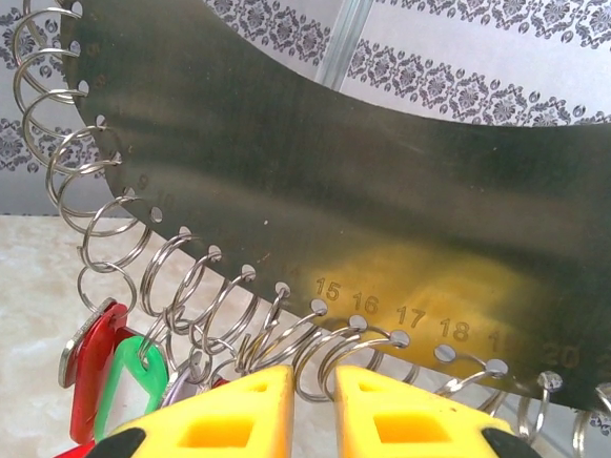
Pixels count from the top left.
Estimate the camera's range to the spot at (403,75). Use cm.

Around 69.7cm

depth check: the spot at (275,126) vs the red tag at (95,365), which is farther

The red tag at (95,365)

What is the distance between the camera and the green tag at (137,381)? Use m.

Around 0.118m

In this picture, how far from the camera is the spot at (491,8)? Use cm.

Around 58.4cm

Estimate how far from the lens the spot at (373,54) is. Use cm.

Around 74.2cm

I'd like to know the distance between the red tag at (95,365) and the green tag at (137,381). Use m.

Around 0.014m

